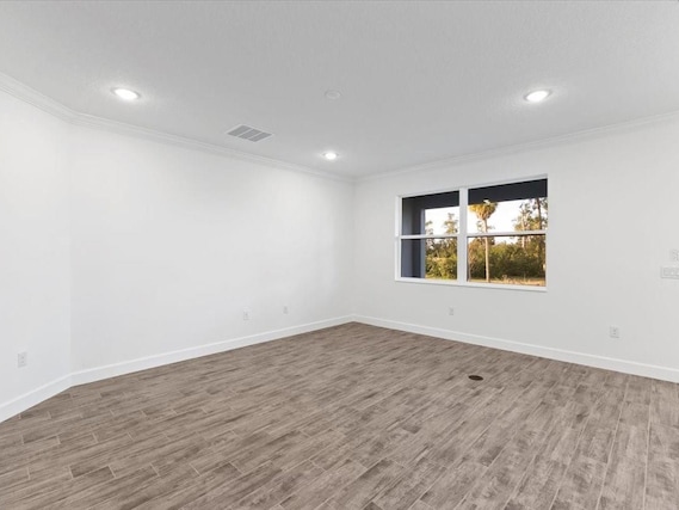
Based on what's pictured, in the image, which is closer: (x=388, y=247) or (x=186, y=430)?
(x=186, y=430)

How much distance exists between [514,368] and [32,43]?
5090mm

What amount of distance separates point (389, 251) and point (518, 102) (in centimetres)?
320

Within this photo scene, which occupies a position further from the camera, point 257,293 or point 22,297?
point 257,293

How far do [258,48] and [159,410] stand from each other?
115 inches

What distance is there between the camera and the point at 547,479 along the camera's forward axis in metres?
1.86

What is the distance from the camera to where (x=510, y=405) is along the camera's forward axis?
278cm

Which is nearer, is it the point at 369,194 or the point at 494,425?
the point at 494,425

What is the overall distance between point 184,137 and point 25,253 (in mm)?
1991

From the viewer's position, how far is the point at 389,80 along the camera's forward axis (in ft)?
8.73

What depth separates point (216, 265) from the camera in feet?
14.5

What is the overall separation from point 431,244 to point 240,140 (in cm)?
334

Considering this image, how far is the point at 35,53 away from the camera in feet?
7.79

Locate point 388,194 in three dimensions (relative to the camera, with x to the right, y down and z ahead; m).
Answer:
(0.89, -1.09, 5.81)

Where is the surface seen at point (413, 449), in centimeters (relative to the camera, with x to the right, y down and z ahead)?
(50, 130, 217)

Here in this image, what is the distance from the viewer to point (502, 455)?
2.10 m

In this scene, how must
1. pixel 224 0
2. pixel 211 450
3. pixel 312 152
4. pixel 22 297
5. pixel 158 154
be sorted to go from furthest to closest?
pixel 312 152 → pixel 158 154 → pixel 22 297 → pixel 211 450 → pixel 224 0

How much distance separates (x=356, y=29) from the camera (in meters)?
2.06

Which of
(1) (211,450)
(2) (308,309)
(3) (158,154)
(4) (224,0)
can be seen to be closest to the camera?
(4) (224,0)

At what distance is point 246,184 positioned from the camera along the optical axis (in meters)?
4.73

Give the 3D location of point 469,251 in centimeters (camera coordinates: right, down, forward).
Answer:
(199, -5, 493)

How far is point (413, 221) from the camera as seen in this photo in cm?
574

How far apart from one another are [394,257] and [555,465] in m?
3.96
